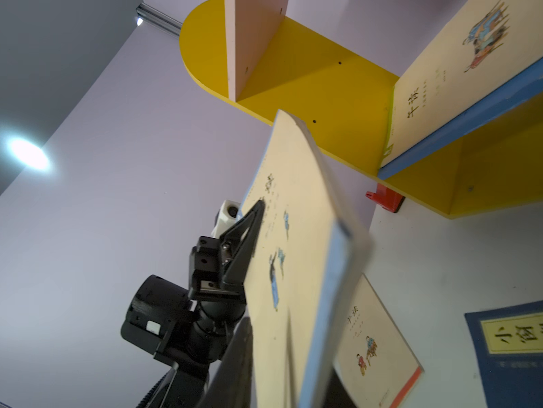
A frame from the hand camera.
The spot at pixel <190, 344> is at a depth of thirty centimetres.
The spot at pixel <513, 59> appears at a camera distance of nineteen centimetres.
The scene depth at the spot at pixel <326, 357> is seven centimetres.
For the spot at pixel <424, 190> versus the spot at pixel <66, 204>, the deeper object is the spot at pixel <66, 204>.
In this photo, of the spot at pixel <393, 158> and the spot at pixel <367, 91>, the more distant one is the spot at pixel <367, 91>.
